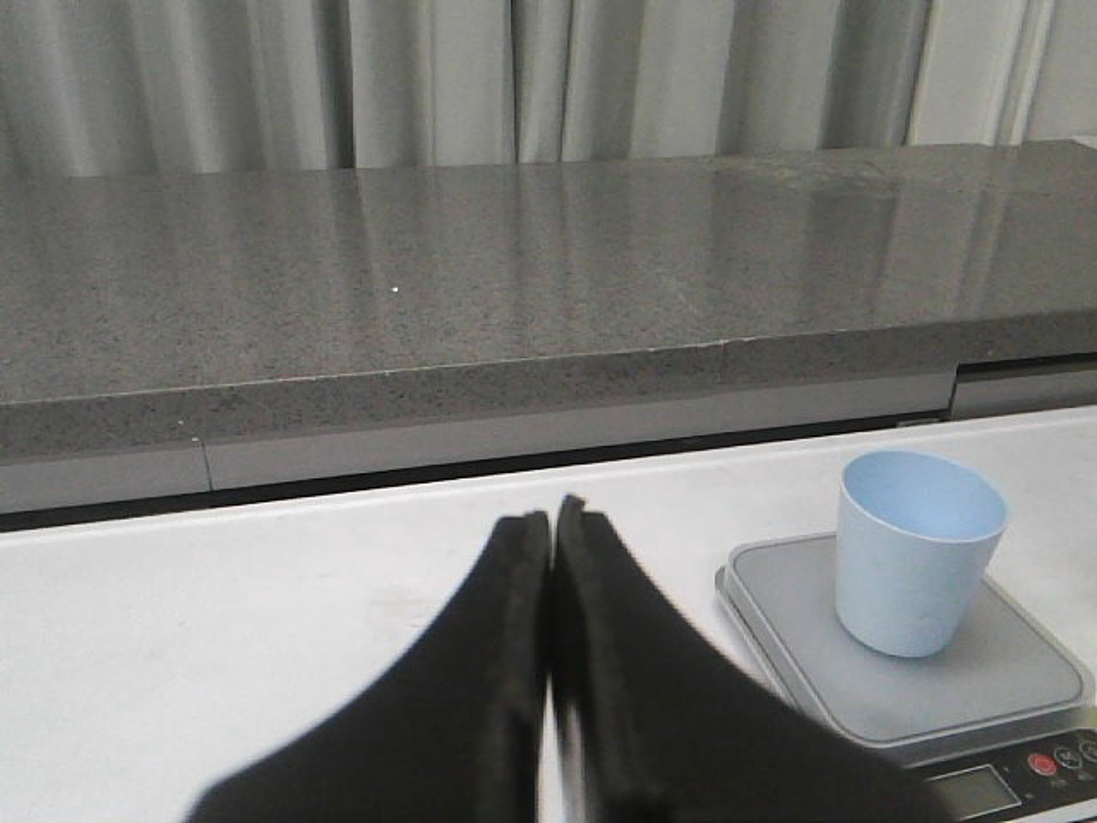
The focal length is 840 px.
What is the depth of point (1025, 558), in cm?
54.8
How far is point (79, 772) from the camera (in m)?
0.406
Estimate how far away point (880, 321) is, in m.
0.654
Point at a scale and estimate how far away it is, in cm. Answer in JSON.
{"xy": [991, 719], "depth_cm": 38.7}
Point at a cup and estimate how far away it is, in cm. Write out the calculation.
Location: (919, 515)
Endpoints: (908, 655), (928, 455)
Apparent size = √((928 - 908)² + (655 - 455)²) = 201 px
True size ≈ 9.8 cm
Distance from the camera = focal length · true size / apparent size = 840 · 9.8 / 201 = 41.0 cm
